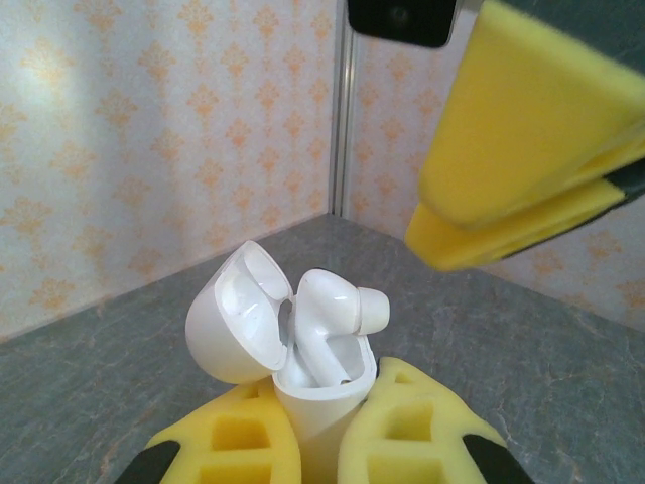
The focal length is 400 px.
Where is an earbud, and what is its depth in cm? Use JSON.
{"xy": [333, 308], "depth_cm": 8.8}
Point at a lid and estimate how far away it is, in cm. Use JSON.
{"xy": [236, 345], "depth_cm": 6.7}
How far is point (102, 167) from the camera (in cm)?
57.6
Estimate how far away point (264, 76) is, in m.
0.733
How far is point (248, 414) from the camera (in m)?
0.070
